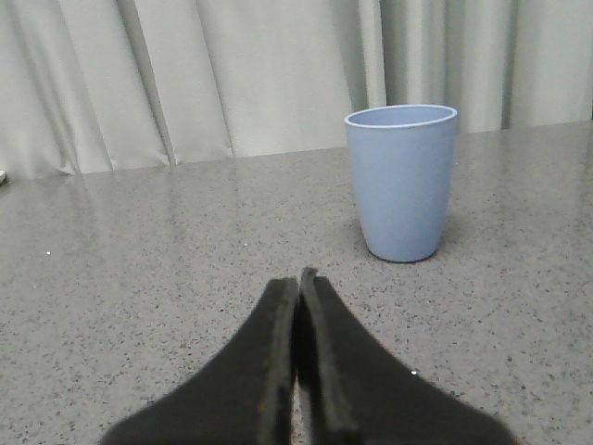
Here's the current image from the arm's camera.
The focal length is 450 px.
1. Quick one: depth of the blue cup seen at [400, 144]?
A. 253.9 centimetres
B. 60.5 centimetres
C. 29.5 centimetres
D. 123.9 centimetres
C.
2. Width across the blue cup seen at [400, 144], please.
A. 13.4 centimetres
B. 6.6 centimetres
B.
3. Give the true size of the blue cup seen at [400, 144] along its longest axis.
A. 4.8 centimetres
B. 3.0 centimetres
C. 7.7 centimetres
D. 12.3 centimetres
D.
